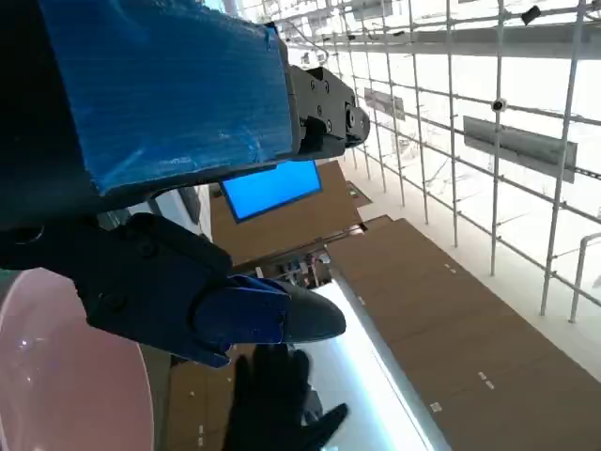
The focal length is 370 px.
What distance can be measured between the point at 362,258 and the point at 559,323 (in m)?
1.421

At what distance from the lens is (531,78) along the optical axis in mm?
2517

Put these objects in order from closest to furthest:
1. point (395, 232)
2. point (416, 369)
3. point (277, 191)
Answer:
point (277, 191) → point (416, 369) → point (395, 232)

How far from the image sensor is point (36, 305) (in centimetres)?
26.5

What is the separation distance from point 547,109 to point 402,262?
4.626 ft

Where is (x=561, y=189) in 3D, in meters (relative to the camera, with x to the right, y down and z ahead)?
(1.760, -0.259, 2.451)

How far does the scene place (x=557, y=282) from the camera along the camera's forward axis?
8.925 ft

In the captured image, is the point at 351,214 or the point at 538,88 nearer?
the point at 538,88

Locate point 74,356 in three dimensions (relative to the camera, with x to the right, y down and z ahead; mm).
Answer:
(-181, 104, 294)

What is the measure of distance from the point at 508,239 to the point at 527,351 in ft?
4.312

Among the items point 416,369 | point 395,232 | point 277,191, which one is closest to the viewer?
point 277,191

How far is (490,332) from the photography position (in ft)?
7.000

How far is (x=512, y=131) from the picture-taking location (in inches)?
106.77

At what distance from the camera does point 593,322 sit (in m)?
2.435

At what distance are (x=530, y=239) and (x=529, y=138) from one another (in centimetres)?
78.1

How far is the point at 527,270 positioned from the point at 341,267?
1.544 meters

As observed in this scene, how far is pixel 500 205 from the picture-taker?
3.091 metres

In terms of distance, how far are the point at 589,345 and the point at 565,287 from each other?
1.497 ft

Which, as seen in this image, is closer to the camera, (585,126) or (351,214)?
(585,126)

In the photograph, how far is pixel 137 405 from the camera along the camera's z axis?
1.051 ft

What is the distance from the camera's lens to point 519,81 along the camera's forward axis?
8.560 feet

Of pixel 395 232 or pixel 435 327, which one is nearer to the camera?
pixel 435 327

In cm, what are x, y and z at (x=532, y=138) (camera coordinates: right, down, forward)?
(164.1, -62.7, 256.3)
